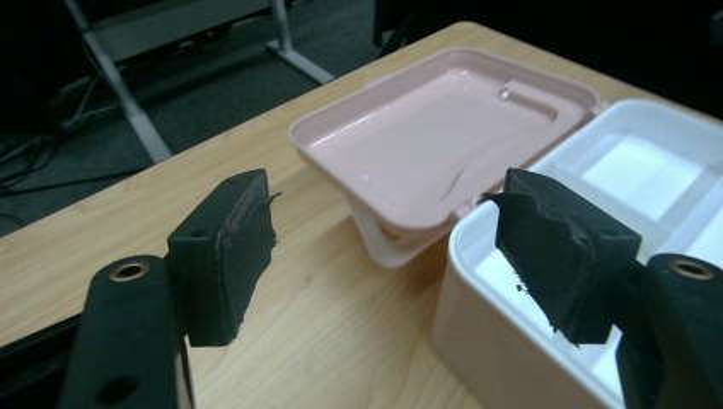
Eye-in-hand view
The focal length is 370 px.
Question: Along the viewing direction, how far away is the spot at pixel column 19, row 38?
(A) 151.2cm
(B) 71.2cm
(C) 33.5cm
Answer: A

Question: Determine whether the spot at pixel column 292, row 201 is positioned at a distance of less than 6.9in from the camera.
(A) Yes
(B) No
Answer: B

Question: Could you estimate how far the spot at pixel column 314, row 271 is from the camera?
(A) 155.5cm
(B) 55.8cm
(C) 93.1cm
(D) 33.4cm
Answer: D

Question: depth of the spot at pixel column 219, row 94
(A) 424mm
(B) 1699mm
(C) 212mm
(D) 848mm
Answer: B

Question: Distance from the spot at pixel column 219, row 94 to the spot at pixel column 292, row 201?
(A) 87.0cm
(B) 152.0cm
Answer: B

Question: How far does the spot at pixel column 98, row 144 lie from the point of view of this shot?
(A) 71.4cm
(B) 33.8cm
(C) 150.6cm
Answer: C

